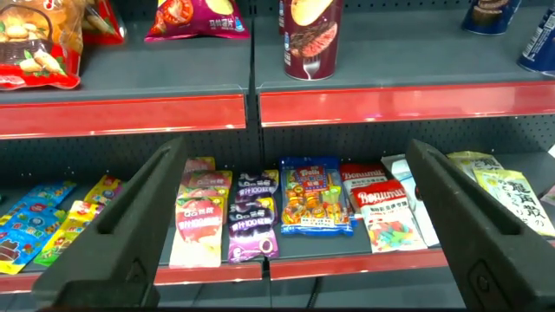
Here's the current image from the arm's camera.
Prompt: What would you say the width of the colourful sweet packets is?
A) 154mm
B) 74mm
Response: A

